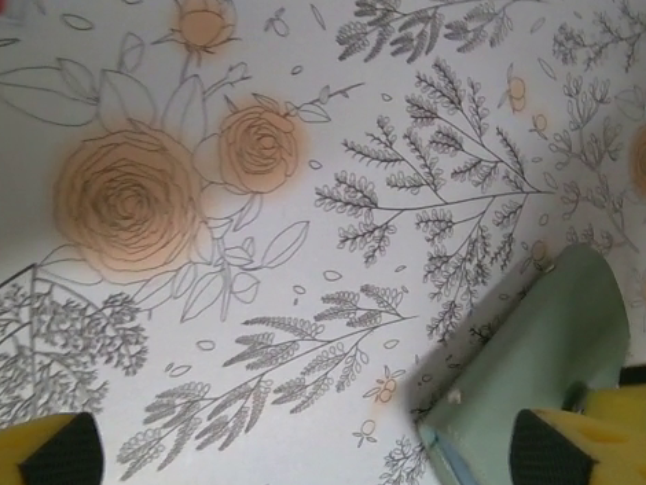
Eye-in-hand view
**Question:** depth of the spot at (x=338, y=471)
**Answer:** 18.6 cm

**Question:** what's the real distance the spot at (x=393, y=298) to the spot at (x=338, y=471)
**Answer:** 6.3 cm

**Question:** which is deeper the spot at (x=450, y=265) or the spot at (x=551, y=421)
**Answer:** The spot at (x=450, y=265)

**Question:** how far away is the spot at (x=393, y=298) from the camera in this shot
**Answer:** 19.4 cm

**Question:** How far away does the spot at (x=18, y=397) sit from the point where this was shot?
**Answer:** 13.0 cm

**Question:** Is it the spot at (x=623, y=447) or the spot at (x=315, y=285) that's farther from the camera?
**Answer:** The spot at (x=315, y=285)

